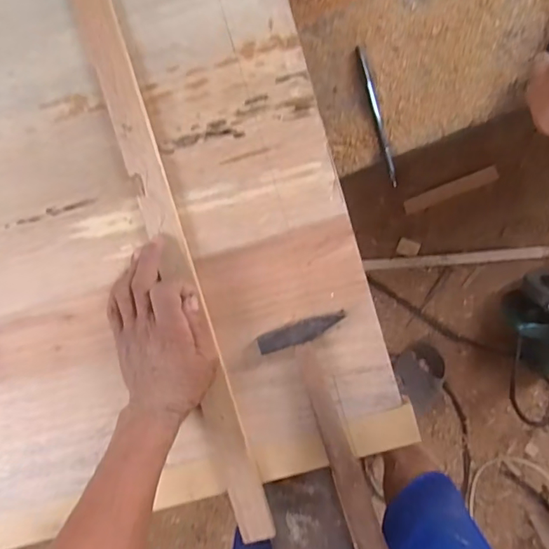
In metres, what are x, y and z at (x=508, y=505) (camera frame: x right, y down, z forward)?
(0.551, 0.542, 1.139)

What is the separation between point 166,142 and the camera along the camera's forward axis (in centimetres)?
49.2

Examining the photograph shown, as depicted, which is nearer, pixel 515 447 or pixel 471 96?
pixel 471 96

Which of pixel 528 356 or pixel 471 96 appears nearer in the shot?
pixel 471 96

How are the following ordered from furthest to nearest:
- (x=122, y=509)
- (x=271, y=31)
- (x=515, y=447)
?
(x=515, y=447)
(x=271, y=31)
(x=122, y=509)

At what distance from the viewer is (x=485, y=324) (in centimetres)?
110.3

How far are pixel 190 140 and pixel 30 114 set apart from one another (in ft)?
0.541

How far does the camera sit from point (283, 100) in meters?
0.473

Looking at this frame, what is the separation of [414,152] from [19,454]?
88.3cm

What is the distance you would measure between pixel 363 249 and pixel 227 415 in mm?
690

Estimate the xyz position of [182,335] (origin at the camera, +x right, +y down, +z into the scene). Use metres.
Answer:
(-0.084, 0.055, 0.457)

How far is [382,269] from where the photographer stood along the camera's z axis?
1123 millimetres

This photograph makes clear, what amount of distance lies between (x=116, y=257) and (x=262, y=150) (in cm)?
18.2

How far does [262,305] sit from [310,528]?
25.0 cm

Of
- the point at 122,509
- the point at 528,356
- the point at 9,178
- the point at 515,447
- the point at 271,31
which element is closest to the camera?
the point at 122,509

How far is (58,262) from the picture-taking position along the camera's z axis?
0.514 m

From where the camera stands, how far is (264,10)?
46.4cm

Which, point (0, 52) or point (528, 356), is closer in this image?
point (0, 52)

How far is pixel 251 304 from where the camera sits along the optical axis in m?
0.496

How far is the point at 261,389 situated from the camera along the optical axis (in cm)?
50.6

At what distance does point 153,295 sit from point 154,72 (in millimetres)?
221

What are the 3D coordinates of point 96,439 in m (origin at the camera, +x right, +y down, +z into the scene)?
(-0.182, 0.169, 0.526)

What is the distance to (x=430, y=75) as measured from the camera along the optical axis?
1.626 feet
